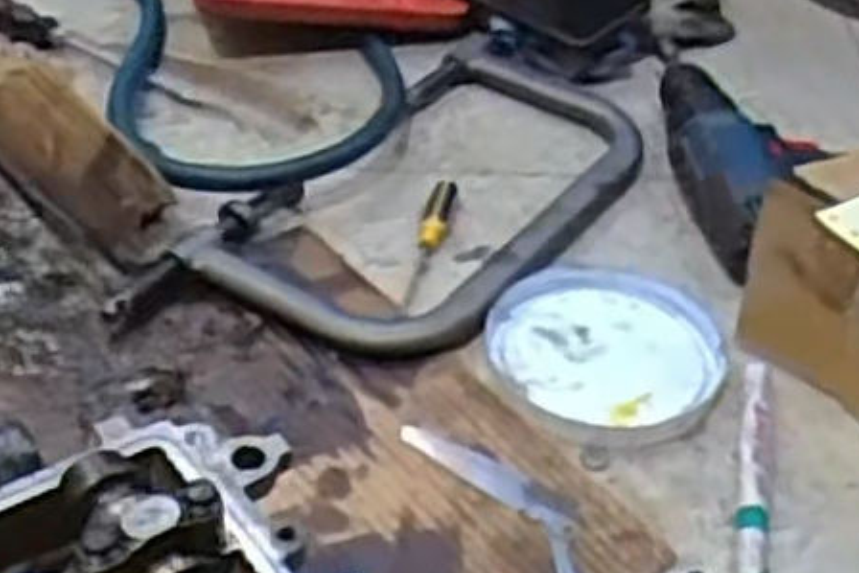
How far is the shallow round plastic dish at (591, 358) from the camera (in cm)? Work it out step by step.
Edges: (485, 356), (728, 358)
Physical span ≈ 12.9 cm
Span in pixels = √((728 − 485)² + (358 − 356)²) = 243 px
Focal length ≈ 1390 px
Depth = focal length × physical span / span in pixels = 1390 × 12.9 / 243 = 73.8 cm
